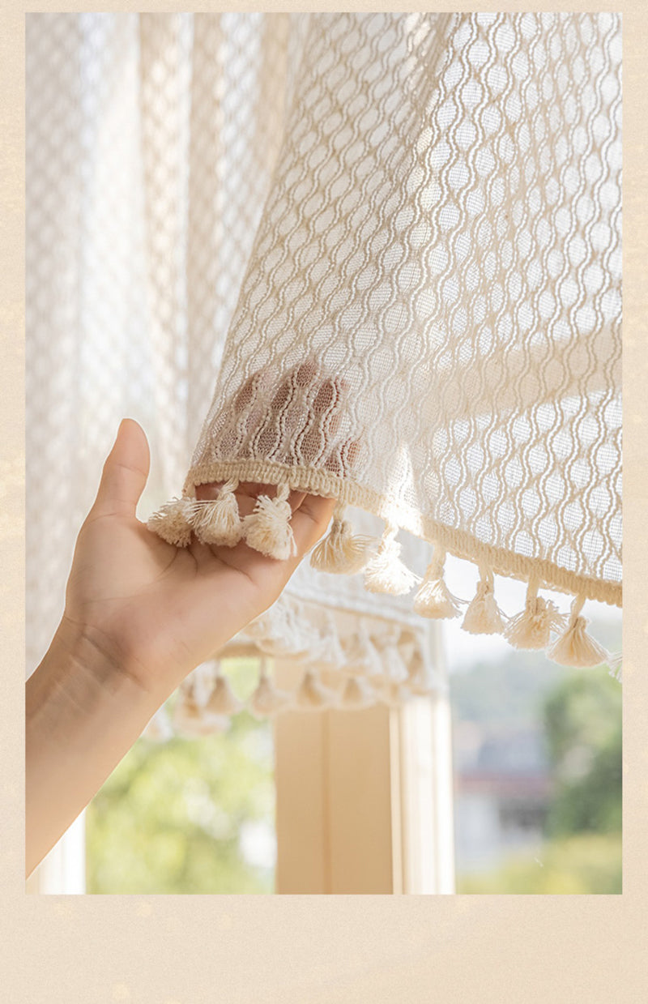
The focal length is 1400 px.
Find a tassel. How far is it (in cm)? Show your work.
Position in the image: (270, 526)
Edges: (270, 557), (282, 485)
Size in pixels = sqrt((282 - 270)^2 + (557 - 485)^2) = 73 px
True size ≈ 3.2 cm
Distance from the camera = focal length * true size / size in pixels = 1400 * 3.2 / 73 = 61.4 cm
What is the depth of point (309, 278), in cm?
66.8
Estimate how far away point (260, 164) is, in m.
0.903
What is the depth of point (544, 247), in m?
0.685
